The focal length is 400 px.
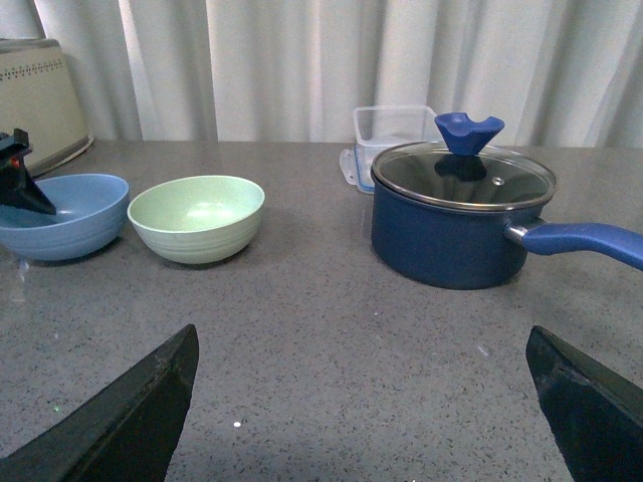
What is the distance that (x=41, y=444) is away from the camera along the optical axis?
6.2cm

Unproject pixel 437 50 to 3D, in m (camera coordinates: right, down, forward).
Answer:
(0.199, -0.337, 0.685)

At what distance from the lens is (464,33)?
0.68 m

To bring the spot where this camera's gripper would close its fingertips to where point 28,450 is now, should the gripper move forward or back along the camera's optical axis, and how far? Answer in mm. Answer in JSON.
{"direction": "back", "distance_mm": 39}

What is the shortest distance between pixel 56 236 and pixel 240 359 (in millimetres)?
217

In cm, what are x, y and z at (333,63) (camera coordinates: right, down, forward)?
(1.9, -31.3, 68.5)

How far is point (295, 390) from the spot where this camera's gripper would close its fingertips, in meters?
0.19

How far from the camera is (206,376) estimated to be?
283 millimetres

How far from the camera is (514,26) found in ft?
2.10

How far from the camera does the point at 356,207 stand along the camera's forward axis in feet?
1.71

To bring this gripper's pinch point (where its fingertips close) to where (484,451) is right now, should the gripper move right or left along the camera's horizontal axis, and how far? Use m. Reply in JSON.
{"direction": "right", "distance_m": 0.088}

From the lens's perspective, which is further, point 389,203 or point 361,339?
point 389,203

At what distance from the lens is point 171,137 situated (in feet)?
2.53

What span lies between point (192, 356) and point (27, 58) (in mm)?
701

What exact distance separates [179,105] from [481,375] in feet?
2.27

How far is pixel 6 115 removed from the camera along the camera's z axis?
548 millimetres

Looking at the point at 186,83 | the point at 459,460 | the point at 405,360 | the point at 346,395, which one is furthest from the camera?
the point at 186,83

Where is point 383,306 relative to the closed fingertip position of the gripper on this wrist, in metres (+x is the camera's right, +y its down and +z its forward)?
(0.045, 0.030, 0.248)

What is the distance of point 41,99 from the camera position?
0.61m

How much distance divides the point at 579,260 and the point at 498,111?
40.8cm

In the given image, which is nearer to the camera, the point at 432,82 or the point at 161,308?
the point at 161,308

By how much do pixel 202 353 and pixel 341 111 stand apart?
1.822ft

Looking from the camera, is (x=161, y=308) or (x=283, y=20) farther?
(x=283, y=20)

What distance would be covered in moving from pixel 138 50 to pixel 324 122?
34.4 centimetres

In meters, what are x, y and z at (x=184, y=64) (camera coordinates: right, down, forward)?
(-0.247, -0.326, 0.713)

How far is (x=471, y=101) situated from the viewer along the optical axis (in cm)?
71.9

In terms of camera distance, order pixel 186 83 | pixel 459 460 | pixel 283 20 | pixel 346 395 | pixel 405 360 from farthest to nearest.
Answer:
1. pixel 186 83
2. pixel 283 20
3. pixel 405 360
4. pixel 346 395
5. pixel 459 460
